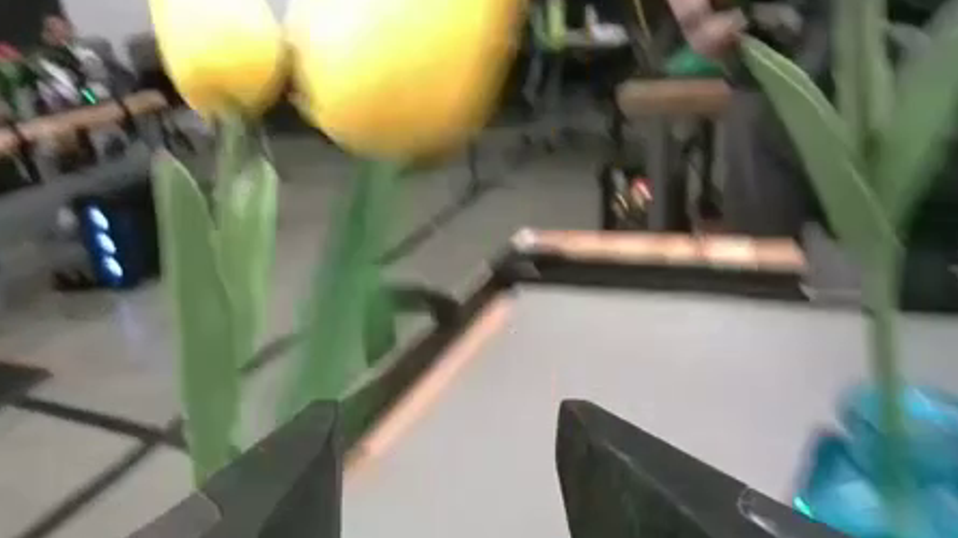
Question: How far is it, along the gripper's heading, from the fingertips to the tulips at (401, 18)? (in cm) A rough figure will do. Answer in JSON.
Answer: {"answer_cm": 2}

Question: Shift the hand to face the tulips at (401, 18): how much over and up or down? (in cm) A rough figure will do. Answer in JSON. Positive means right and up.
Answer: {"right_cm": -1, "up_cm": 6}

